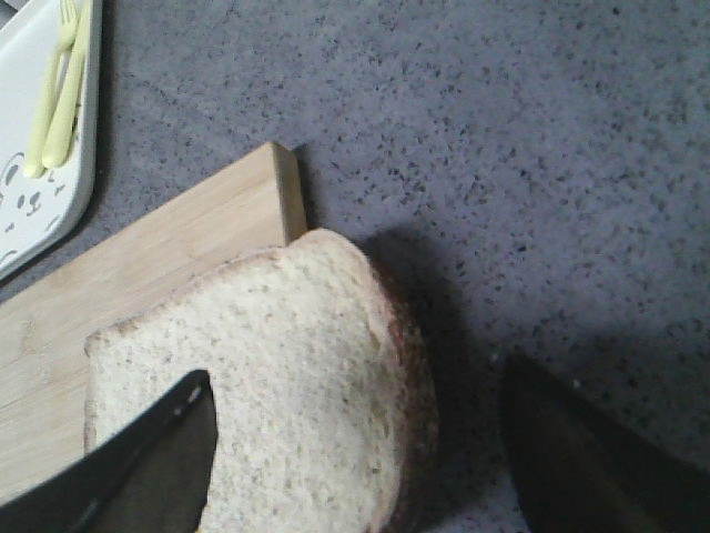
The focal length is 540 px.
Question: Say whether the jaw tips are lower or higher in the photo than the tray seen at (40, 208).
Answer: In the photo, the jaw tips appear lower than the tray seen at (40, 208).

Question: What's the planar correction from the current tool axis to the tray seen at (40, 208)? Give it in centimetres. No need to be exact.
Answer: To center the tray seen at (40, 208) on the tool axis, the gripper moves 21 cm left and 3 cm down.

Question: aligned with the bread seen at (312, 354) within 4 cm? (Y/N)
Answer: Y.

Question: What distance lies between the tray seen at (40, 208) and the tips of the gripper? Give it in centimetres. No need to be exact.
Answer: Distance from the claw tips to the tray seen at (40, 208) is estimated at 32 cm.

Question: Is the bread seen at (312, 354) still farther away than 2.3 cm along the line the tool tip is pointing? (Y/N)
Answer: Y.

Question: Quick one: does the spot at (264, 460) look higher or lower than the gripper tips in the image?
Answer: The spot at (264, 460) is lower in the image.

